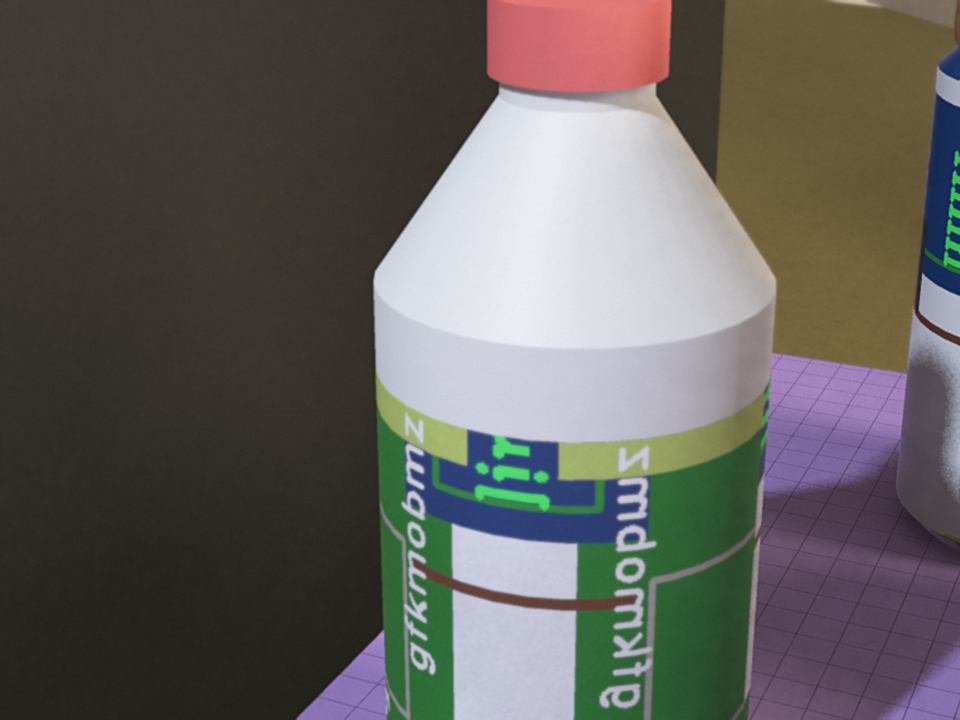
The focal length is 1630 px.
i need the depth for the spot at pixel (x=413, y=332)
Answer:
265 millimeters or so.
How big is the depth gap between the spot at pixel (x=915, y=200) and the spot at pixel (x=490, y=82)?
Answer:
Depth difference is 2343 millimeters.
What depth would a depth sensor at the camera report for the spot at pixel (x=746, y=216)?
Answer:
Looks like 3034 millimeters.
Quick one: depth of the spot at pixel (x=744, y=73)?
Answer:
4209 millimeters or so.
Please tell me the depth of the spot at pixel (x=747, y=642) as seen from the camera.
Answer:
I'd estimate 295 millimeters.
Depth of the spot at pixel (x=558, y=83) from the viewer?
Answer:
257 millimeters, roughly.
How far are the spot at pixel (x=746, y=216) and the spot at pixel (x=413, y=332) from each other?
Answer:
They're about 2827 millimeters apart.
